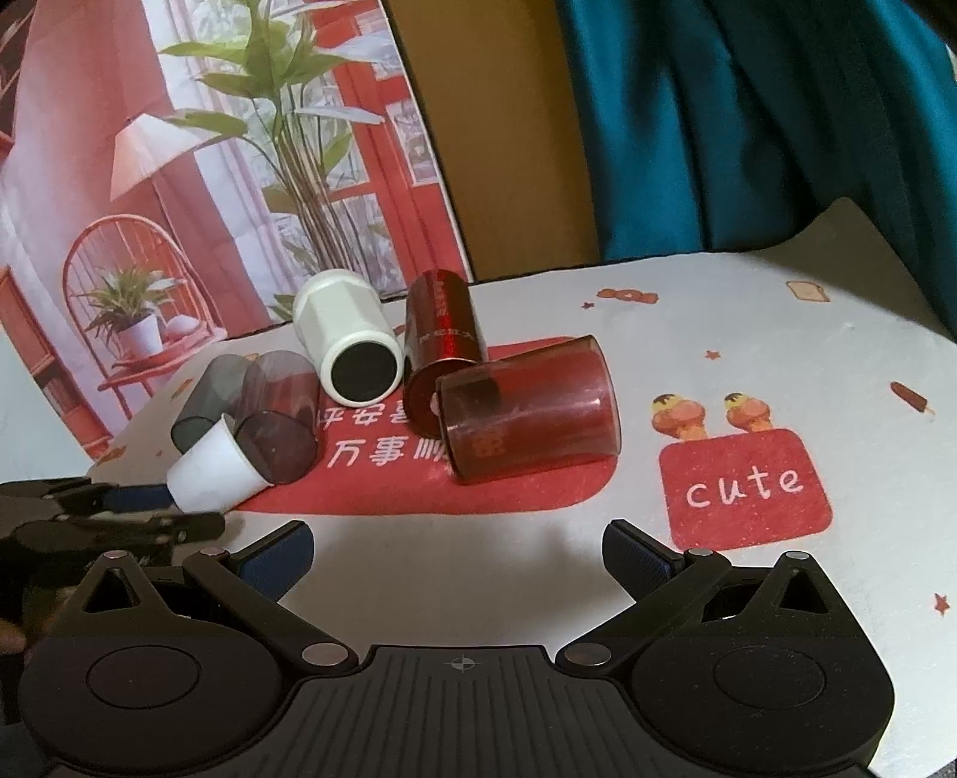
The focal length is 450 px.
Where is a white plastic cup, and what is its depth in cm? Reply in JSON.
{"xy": [347, 336], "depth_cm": 31.8}
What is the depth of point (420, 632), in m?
0.196
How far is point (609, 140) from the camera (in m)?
0.362
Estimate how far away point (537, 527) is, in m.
0.225
